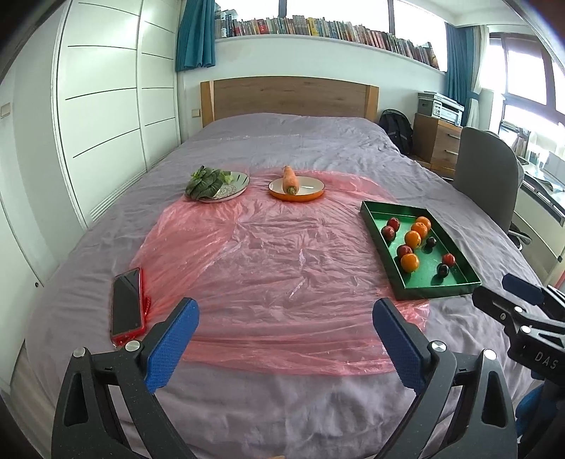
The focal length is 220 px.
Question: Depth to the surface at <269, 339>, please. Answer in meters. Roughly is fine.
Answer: 0.27

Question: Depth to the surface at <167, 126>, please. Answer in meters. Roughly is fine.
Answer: 1.50

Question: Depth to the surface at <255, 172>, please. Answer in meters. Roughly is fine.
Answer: 0.74

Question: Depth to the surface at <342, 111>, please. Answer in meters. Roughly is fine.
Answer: 1.60

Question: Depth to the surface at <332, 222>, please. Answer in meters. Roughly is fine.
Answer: 0.50

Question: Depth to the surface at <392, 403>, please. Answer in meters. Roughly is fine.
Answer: 0.19

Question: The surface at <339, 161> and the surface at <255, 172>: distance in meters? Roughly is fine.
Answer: 0.41

